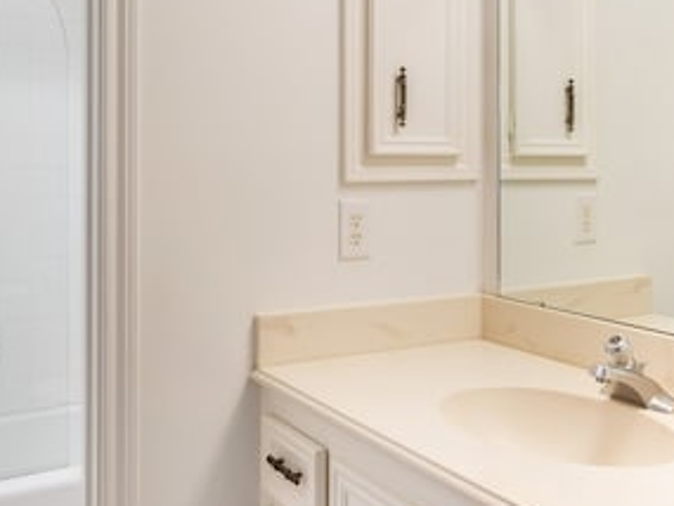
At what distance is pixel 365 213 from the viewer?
1.71m

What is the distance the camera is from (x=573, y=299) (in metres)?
1.67

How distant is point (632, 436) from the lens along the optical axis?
1348mm

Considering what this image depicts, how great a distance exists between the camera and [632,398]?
1381 mm

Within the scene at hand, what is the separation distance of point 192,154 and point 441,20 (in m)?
0.63

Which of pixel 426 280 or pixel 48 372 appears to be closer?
pixel 426 280

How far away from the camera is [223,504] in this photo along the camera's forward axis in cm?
163

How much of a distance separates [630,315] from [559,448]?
0.97 feet

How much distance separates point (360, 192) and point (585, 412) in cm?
61

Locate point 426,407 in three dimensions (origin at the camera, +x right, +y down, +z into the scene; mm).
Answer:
(147, 248, 1366)

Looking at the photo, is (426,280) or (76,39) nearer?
(426,280)

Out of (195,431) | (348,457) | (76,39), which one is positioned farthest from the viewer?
(76,39)

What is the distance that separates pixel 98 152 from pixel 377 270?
24.3 inches

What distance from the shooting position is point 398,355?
172 cm

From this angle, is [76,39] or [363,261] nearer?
[363,261]

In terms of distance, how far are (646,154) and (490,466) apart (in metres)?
0.73

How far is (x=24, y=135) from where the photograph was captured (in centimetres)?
298

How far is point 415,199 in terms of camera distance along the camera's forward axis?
1770 mm

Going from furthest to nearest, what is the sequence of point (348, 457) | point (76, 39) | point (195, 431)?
point (76, 39), point (195, 431), point (348, 457)

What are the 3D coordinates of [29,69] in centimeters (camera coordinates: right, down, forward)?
(-110, -66, 295)

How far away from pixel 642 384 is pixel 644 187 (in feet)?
1.24

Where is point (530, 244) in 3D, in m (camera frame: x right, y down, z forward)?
(0.42, -0.02, 1.76)

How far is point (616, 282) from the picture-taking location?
5.18 ft
